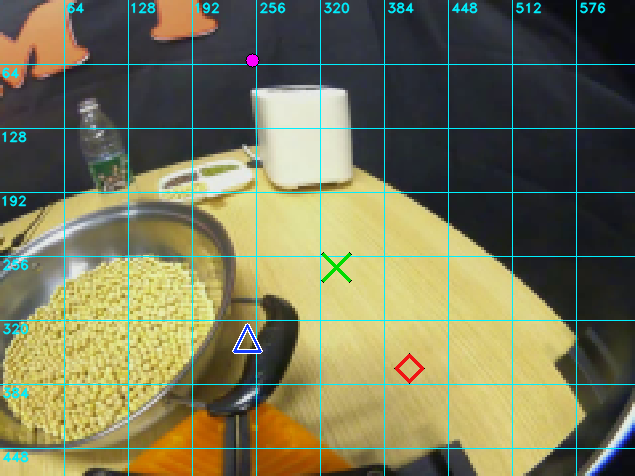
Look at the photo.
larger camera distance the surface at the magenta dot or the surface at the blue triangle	the surface at the magenta dot
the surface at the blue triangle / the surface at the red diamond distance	113 mm
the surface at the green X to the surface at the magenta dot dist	603 mm
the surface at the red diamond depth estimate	169 mm
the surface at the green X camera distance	258 mm
